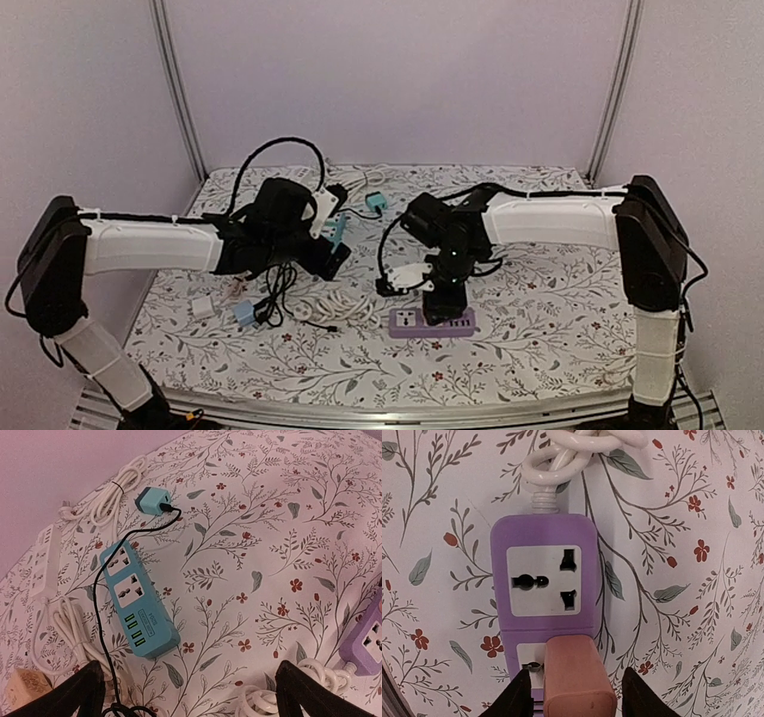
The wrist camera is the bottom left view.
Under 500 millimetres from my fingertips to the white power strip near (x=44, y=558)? Yes
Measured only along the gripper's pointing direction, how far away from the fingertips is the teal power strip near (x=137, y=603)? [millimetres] 125 millimetres
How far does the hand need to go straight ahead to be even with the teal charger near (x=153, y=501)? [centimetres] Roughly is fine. 26 centimetres
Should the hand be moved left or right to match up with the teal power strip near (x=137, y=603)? Left
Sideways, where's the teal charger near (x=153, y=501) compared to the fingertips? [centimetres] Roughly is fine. 6 centimetres left
